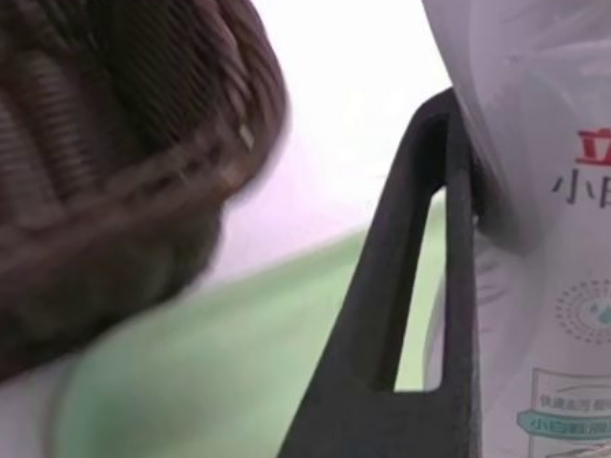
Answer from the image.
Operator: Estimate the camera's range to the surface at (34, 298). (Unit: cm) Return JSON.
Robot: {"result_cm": 25.0}
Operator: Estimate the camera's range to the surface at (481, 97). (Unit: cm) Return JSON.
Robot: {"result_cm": 13.2}
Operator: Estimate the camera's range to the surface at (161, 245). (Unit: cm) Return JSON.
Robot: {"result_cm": 24.5}
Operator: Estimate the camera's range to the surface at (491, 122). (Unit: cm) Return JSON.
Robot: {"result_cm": 13.4}
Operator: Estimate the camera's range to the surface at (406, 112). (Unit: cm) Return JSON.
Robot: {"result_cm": 37.7}
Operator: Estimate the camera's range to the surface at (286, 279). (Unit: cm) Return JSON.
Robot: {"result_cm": 32.3}
